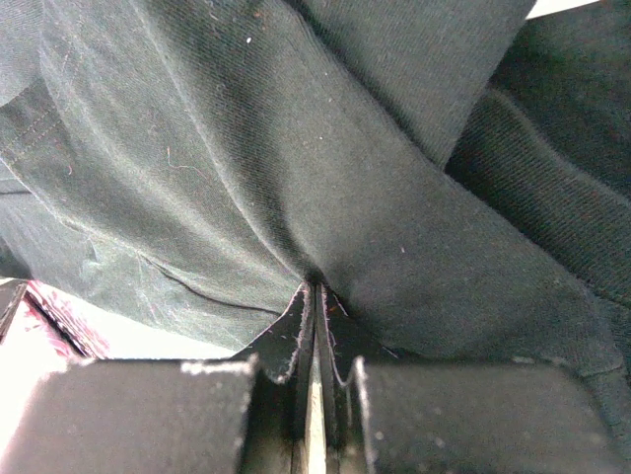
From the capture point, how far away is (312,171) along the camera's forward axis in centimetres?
11.7

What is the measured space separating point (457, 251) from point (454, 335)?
34 millimetres

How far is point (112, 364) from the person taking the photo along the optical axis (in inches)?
1.35

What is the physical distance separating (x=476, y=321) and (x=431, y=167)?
0.05m

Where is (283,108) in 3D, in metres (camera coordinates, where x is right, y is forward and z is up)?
(-0.010, 0.112, 0.039)

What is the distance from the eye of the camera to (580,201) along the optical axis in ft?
0.28

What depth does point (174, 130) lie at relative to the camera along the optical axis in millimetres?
151

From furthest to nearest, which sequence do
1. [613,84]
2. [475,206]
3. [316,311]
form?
[316,311] → [475,206] → [613,84]

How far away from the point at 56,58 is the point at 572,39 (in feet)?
0.62

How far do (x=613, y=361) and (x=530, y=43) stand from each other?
80 millimetres

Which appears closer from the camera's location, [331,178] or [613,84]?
[613,84]

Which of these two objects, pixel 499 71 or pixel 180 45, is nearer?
pixel 499 71

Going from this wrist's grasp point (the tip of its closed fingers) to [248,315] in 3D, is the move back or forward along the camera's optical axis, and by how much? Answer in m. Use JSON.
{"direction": "forward", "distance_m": 0.037}

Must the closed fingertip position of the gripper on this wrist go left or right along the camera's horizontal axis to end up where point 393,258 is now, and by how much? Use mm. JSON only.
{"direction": "right", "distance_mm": 24}

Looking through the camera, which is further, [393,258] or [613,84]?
[393,258]

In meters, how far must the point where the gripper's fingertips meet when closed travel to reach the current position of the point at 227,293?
0.05

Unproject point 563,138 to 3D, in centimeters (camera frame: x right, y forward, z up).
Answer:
(5.2, 8.2, 2.2)

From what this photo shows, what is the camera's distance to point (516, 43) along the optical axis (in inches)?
3.02

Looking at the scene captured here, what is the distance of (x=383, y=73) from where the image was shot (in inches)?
3.64

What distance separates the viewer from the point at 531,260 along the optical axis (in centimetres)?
9.6

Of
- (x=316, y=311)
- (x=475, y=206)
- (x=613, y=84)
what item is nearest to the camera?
(x=613, y=84)

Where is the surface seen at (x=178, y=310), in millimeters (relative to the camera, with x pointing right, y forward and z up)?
(-78, 215, -39)

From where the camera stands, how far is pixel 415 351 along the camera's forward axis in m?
0.13

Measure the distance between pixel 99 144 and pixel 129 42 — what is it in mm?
56

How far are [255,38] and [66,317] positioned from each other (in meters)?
0.56

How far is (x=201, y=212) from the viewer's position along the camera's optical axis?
0.16 metres

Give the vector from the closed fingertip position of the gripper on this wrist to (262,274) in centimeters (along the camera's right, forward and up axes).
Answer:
(-2.2, 1.6, 0.5)
